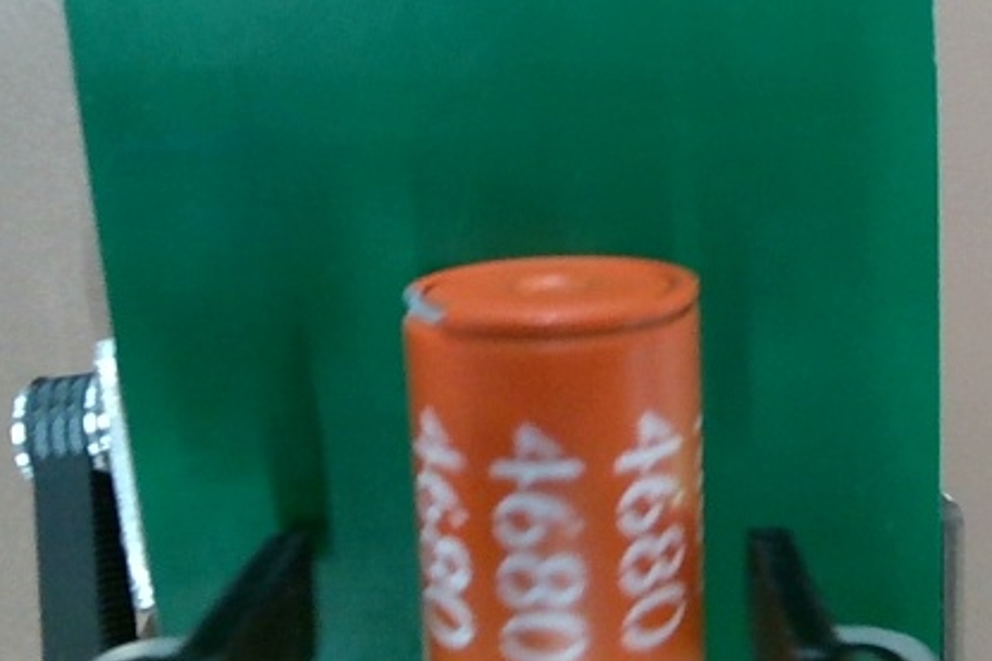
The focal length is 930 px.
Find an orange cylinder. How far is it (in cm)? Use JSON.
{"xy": [554, 368], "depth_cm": 11.8}
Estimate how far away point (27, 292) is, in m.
0.21
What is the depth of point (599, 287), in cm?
13.3
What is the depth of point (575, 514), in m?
0.12
